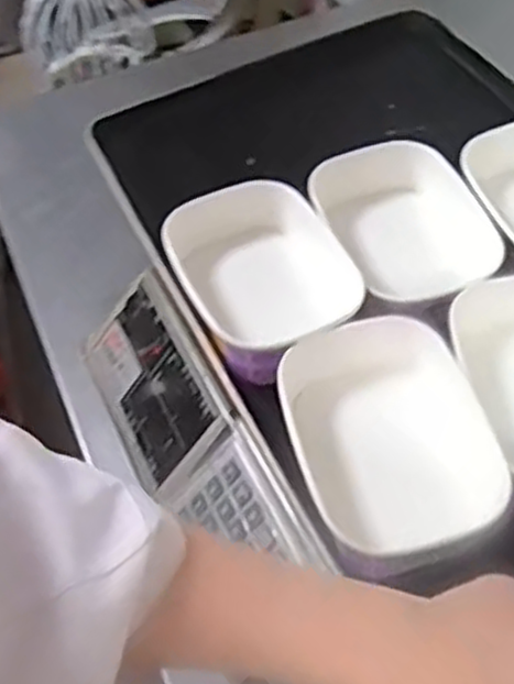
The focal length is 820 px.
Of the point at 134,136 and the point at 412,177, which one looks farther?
the point at 134,136

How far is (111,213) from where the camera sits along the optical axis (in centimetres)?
87.0

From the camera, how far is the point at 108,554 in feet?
1.12

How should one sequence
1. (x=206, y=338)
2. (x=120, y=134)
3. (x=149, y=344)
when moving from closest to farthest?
(x=206, y=338), (x=149, y=344), (x=120, y=134)

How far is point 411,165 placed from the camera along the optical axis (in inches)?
28.05

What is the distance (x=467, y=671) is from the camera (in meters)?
0.34

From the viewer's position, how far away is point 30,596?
339mm

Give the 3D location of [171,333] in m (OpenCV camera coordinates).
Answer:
(-0.073, -0.008, 0.692)

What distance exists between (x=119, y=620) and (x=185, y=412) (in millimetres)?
339

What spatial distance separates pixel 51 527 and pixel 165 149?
561mm

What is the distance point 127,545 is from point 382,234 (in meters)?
0.44

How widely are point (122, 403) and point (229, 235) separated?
17.2cm

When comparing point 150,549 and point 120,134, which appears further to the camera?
point 120,134

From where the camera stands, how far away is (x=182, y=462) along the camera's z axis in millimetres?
660

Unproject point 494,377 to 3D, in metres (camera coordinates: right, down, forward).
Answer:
(0.174, 0.025, 0.602)

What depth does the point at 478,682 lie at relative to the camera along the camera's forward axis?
340 millimetres

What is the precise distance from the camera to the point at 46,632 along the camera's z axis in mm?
331

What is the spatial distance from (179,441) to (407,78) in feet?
1.62

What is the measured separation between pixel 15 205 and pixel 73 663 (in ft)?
2.25

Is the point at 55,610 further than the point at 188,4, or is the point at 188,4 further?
the point at 188,4

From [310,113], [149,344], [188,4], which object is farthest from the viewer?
[188,4]

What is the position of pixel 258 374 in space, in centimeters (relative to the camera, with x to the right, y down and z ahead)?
(0.1, 2.3, 61.0)

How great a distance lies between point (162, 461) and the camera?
0.68 metres
